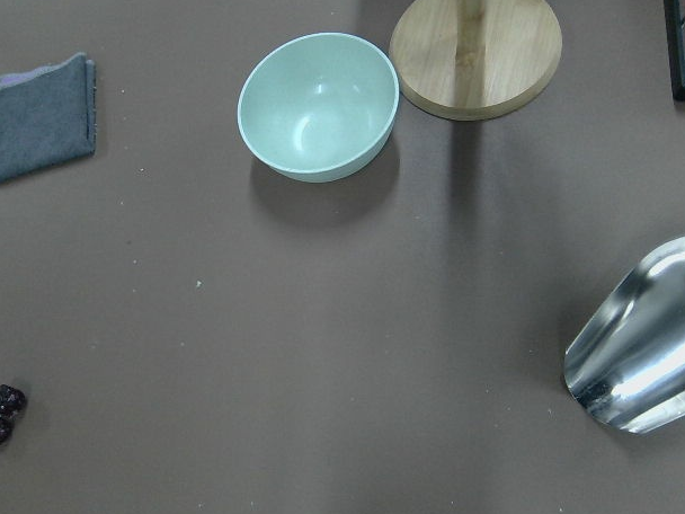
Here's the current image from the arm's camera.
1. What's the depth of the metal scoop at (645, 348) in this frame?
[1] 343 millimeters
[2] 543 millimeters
[1] 343 millimeters
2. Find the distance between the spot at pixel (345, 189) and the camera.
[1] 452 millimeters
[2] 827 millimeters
[1] 452 millimeters
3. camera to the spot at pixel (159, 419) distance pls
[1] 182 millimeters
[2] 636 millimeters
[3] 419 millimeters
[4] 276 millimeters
[3] 419 millimeters
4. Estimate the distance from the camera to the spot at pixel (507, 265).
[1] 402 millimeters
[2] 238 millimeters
[1] 402 millimeters
